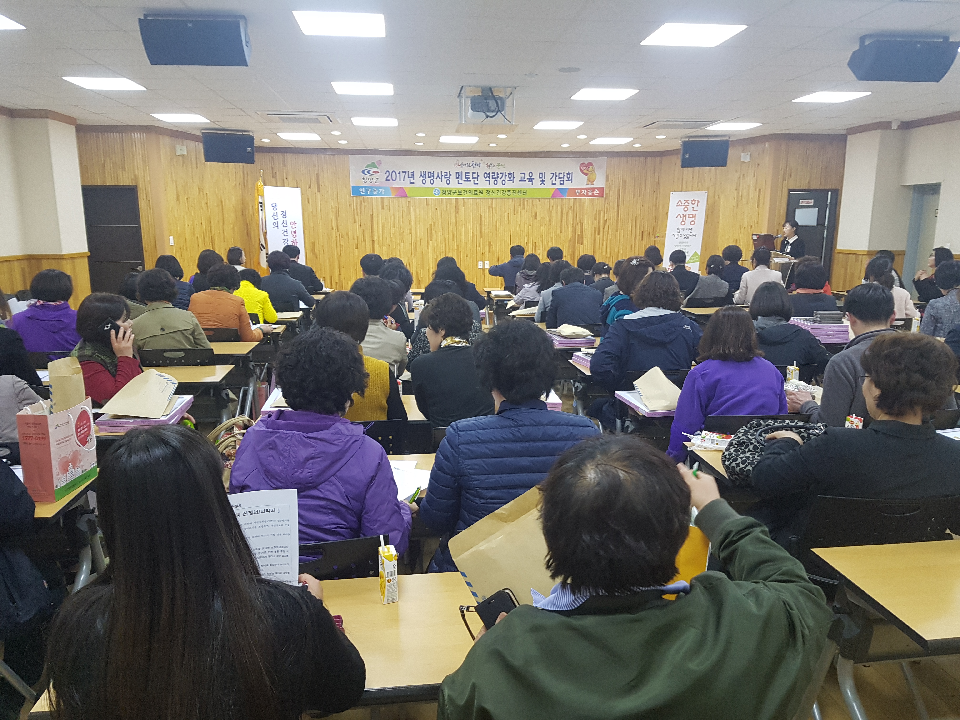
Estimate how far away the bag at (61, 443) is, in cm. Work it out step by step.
Opposite edges: (43, 400), (43, 501)
Physical span ≈ 33.2 cm
Apparent span = 501 − 400 = 101 px
Focal length ≈ 720 px
Distance = focal length × physical span / apparent span = 720 × 33.2 / 101 = 236.7 cm
